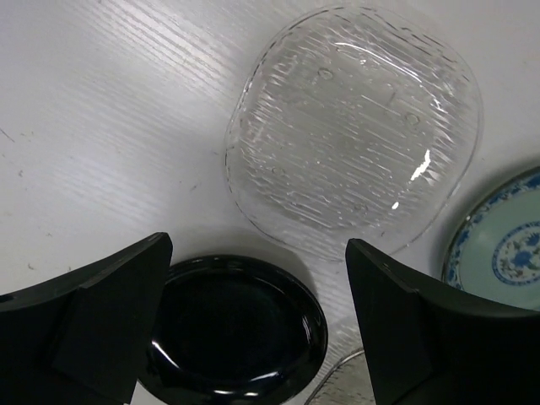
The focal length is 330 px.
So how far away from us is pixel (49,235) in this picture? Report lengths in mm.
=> approx. 221 millimeters
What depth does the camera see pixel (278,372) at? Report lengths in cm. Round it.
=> approx. 26 centimeters
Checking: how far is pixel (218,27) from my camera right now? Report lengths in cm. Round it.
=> approx. 18 centimeters
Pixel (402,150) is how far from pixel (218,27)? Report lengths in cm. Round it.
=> approx. 13 centimeters
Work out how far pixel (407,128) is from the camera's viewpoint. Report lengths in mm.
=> approx. 209 millimeters
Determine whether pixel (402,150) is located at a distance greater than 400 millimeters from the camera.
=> no
